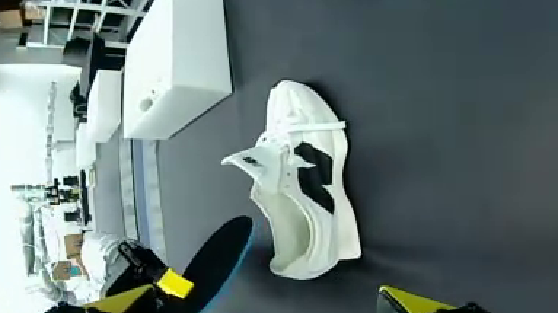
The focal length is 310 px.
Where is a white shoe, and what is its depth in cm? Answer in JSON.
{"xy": [296, 160], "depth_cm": 39.0}
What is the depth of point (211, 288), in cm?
30.6
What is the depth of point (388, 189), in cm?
37.1
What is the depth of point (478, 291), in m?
0.275
